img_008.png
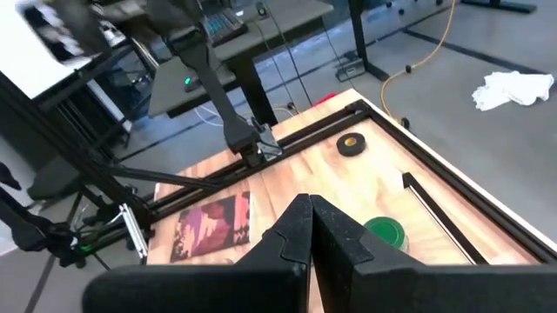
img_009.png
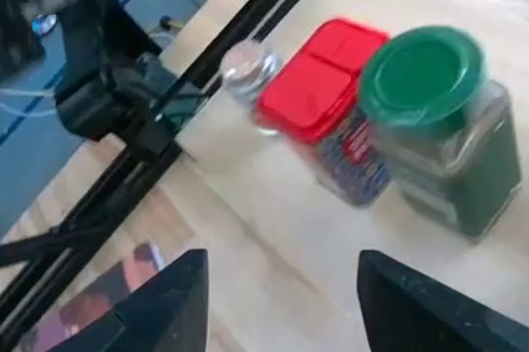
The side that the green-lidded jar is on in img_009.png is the right.
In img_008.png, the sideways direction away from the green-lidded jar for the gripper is left.
